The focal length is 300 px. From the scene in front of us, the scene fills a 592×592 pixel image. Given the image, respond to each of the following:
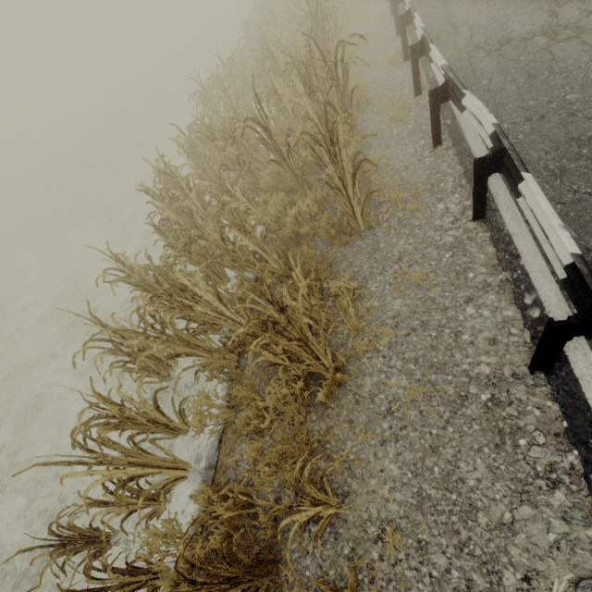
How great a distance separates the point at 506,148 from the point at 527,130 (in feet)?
5.66

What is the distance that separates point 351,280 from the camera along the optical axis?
3.88m

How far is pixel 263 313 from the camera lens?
15.0 ft

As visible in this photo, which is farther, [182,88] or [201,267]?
[182,88]

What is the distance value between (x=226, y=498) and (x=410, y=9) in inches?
382

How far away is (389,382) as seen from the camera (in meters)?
3.09

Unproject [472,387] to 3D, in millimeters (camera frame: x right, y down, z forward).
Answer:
(1666, 862, 2799)

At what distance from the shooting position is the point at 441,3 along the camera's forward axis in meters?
7.98

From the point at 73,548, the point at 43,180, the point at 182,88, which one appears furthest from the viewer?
the point at 43,180

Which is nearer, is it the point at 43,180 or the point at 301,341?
the point at 301,341

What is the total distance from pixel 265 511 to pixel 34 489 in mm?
4970

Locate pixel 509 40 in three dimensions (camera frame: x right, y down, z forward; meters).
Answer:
(3.98, -4.77, 5.52)

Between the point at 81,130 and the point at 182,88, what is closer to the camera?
the point at 182,88

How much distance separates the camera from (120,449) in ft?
11.1

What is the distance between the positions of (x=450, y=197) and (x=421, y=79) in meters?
4.03

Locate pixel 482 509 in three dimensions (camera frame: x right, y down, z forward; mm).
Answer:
(1451, 1660, 2305)

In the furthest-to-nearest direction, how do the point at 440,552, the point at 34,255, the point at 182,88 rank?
the point at 182,88 > the point at 34,255 > the point at 440,552

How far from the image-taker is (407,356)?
3.21 metres

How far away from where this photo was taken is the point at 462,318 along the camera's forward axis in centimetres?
319

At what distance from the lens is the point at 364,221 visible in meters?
4.43

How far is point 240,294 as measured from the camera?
183 inches
